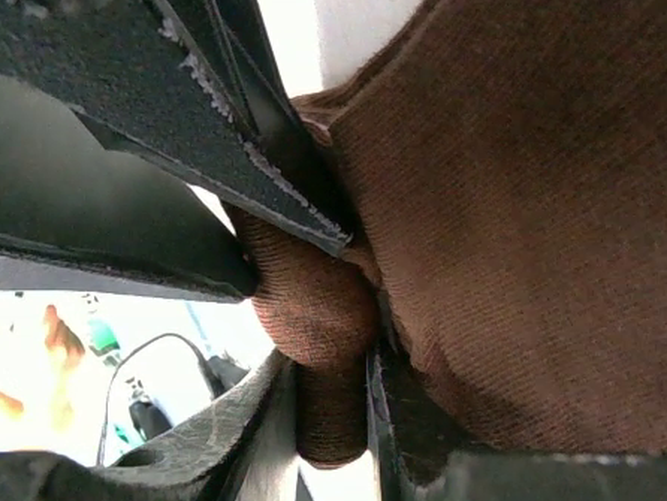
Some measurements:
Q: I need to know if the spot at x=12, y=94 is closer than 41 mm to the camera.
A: No
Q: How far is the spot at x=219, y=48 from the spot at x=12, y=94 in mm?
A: About 36 mm
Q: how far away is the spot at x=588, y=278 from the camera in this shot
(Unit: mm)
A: About 87 mm
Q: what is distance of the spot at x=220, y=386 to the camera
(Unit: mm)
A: About 305 mm
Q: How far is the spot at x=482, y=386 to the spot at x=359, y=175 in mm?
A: About 46 mm
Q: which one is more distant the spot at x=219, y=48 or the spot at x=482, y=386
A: The spot at x=482, y=386
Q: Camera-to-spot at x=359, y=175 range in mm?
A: About 110 mm
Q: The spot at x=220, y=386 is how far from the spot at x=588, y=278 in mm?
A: About 247 mm
